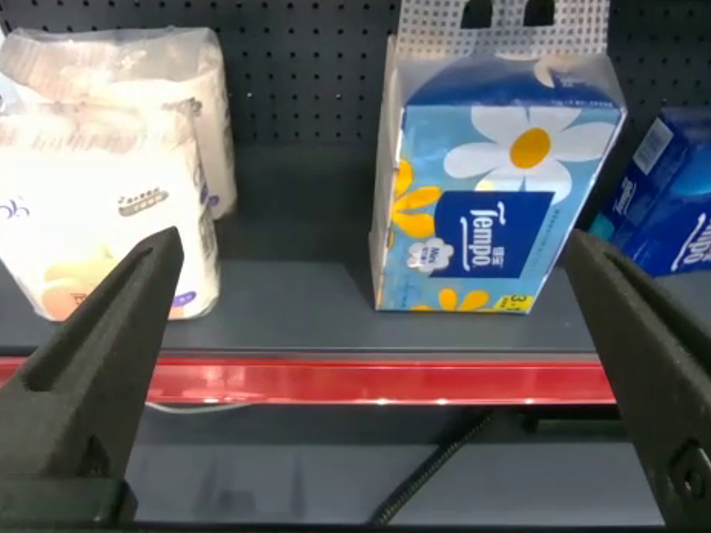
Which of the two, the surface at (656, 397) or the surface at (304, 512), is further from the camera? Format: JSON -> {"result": "surface at (304, 512)"}
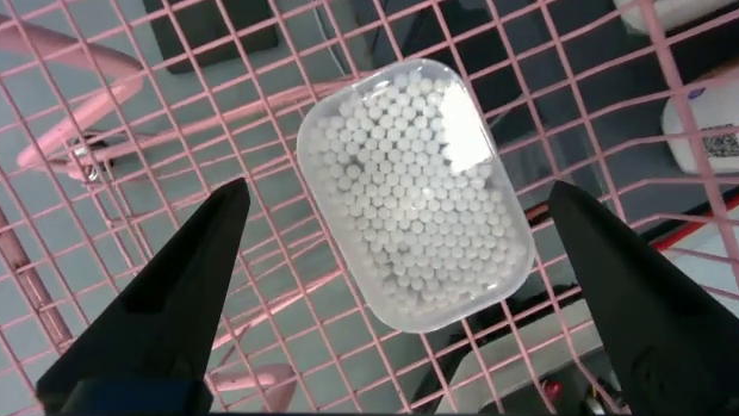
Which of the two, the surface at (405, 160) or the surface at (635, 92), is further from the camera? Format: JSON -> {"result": "surface at (635, 92)"}
